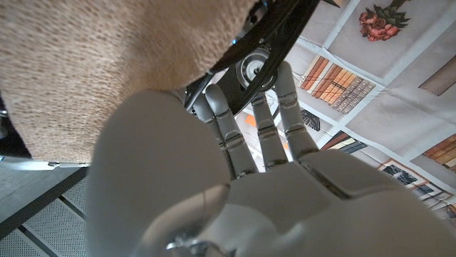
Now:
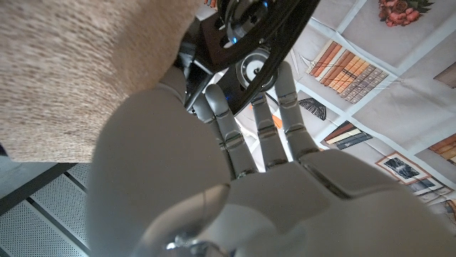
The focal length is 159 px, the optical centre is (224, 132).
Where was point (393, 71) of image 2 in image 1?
[380, 82]
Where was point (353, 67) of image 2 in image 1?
[341, 79]
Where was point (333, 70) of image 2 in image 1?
[322, 83]
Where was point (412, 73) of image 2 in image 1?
[398, 83]
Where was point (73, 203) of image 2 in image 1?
[68, 228]
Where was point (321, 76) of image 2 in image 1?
[312, 89]
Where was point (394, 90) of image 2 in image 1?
[383, 99]
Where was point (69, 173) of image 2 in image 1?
[64, 197]
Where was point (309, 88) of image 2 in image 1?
[301, 101]
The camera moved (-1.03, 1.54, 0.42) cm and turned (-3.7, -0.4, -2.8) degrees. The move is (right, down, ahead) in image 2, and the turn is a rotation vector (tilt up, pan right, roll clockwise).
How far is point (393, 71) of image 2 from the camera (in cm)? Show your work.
In image 1: (380, 82)
Lens distortion: small, but non-square pixels can throw off triangulation
Depth ≈ 43.3 cm
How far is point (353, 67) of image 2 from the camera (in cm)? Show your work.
In image 1: (341, 79)
Lens distortion: small, but non-square pixels can throw off triangulation
Depth ≈ 47.0 cm
